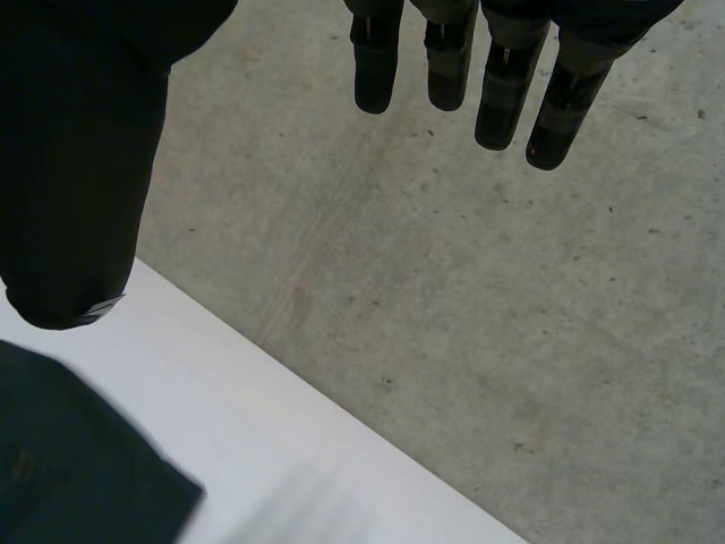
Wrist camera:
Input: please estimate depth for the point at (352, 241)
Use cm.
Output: It's about 68.6 centimetres away.
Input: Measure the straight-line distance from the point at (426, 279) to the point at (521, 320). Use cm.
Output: approx 14.3 centimetres
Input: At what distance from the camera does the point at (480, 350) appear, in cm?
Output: Looks like 63.2 centimetres.
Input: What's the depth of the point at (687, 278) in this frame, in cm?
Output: About 55.6 centimetres from the camera.
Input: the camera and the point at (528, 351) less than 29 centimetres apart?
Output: no
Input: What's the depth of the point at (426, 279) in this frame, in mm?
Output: It's about 653 millimetres away.
